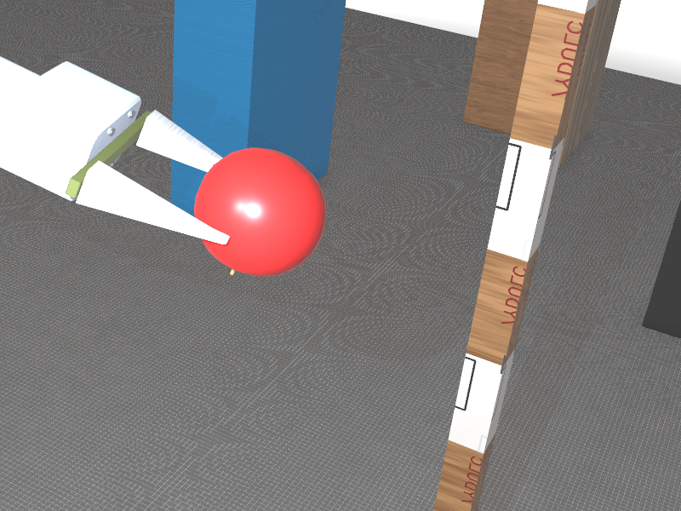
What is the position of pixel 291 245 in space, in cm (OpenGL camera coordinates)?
(-2.7, 0.5, -52.7)

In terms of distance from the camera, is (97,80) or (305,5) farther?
(305,5)

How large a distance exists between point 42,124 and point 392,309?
178.9 centimetres

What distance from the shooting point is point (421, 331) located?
7.173ft

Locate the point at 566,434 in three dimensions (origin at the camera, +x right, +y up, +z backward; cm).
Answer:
(45.7, -36.2, -190.9)

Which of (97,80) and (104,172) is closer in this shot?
(104,172)

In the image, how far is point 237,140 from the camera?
239.0 centimetres

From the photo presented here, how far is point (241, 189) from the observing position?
1.697 ft

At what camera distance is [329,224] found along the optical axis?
2.61 metres

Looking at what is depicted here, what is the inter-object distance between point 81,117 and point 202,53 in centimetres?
188.1

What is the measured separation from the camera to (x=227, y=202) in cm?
51.8

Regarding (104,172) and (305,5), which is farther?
(305,5)

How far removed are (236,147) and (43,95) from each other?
6.234ft

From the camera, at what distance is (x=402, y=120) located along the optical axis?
338.8 cm

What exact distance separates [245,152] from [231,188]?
0.03m

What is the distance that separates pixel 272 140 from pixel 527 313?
2.630 feet

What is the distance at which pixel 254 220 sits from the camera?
515 millimetres

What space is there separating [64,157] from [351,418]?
4.706 ft

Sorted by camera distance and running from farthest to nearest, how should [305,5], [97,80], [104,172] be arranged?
[305,5] → [97,80] → [104,172]

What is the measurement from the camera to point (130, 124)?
576 mm

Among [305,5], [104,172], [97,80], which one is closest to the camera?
[104,172]

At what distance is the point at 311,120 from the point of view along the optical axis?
2690mm

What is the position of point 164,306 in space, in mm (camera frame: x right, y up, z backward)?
(-403, -116, -2167)
